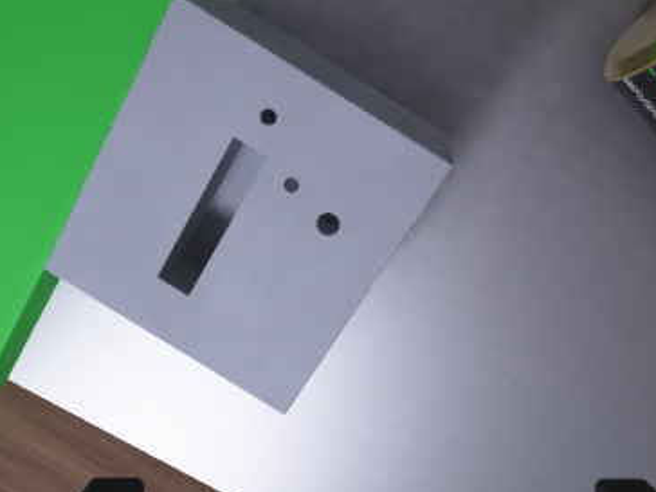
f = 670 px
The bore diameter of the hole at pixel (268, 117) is 0.5 cm.
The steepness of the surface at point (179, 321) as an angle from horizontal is 0°.
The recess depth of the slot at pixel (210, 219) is 2.3 cm.
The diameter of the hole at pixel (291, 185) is 0.5 cm.
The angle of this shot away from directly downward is 19°.
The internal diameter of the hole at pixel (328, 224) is 0.8 cm.
